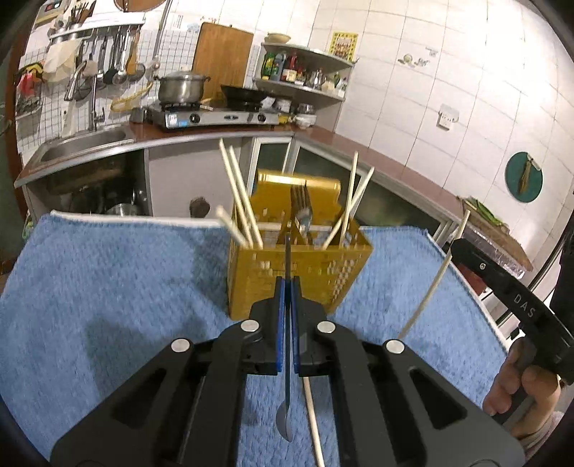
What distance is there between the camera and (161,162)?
0.841m

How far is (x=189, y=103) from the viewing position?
90.9cm

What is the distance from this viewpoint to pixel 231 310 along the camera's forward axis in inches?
9.67

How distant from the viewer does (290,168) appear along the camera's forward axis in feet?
4.641

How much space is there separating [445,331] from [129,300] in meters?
0.520

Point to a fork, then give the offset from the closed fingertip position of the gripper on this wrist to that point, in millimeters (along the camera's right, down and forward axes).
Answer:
[301,212], offset (18, -55, 136)

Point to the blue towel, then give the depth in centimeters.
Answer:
(108, 287), 22.8 centimeters

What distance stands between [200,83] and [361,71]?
123.8 centimetres

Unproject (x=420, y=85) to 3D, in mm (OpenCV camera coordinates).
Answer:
(944, -1009, 1102)

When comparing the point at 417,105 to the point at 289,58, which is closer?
the point at 417,105

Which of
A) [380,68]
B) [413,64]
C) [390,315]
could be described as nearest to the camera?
[390,315]

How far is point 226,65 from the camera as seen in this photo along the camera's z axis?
1196 millimetres

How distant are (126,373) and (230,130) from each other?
1.073 metres

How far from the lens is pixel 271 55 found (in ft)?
4.359

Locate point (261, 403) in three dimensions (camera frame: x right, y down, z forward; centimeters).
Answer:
(-2.7, 18.3, 18.0)

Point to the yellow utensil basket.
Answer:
(297,272)

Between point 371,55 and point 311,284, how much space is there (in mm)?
1834

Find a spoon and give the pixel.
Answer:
(286, 412)

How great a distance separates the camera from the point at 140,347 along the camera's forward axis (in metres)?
0.187

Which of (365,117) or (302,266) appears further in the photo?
(365,117)

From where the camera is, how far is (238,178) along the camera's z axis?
22.8 cm
